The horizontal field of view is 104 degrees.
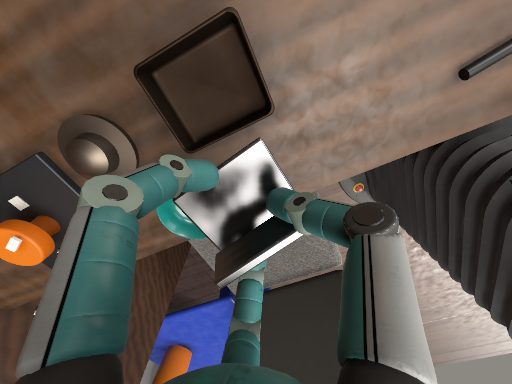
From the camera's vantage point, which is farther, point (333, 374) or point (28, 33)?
point (333, 374)

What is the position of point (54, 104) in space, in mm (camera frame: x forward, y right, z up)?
(275, -278, 121)

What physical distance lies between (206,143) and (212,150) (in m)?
0.050

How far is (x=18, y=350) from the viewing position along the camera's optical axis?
510 mm

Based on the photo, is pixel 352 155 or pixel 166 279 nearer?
pixel 352 155

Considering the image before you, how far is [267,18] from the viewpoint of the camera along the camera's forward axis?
0.762 ft

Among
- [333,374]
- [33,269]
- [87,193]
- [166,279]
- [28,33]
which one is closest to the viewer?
[87,193]

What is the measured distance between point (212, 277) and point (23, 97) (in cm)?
153.6

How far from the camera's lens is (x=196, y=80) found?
0.257 meters

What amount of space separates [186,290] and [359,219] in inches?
74.01

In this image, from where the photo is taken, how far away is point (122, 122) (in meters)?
0.288

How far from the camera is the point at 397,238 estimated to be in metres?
0.066

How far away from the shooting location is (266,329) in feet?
2.422

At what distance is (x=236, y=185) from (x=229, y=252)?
0.044 meters

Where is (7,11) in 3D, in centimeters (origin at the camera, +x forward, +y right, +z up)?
(22.7, -28.3, 20.5)

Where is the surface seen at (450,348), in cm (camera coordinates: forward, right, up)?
(220.9, 215.4, -173.3)

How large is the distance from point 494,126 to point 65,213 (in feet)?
2.793

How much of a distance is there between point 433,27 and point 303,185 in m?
0.249

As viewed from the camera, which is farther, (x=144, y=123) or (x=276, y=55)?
(x=144, y=123)

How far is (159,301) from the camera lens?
952 mm

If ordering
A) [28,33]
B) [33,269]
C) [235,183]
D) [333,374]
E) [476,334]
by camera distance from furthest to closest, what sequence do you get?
[476,334]
[333,374]
[33,269]
[28,33]
[235,183]

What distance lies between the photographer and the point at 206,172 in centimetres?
10.9

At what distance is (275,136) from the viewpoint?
300 mm
